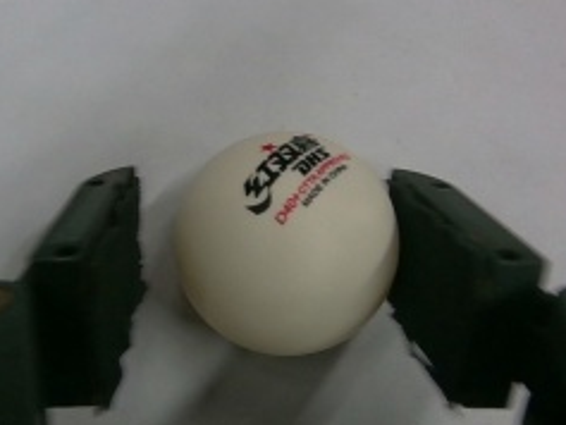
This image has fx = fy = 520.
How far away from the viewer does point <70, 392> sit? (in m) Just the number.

0.071

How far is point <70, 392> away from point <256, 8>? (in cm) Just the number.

10.2

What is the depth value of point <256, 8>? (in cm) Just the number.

13.2

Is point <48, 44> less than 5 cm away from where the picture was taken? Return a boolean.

False

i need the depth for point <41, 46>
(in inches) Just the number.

4.8

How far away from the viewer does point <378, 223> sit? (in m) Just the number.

0.079

